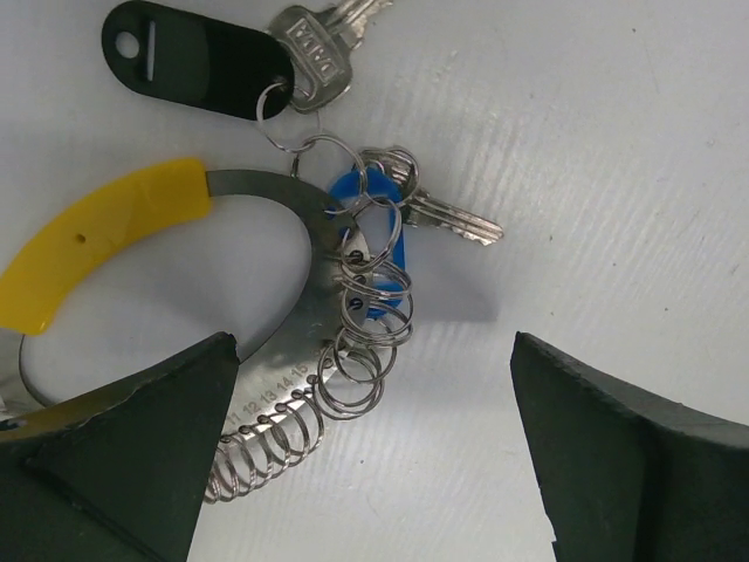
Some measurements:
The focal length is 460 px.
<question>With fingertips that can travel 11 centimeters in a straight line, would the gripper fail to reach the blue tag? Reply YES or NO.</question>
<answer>NO</answer>
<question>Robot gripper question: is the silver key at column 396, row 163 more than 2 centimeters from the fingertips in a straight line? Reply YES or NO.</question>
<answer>YES</answer>
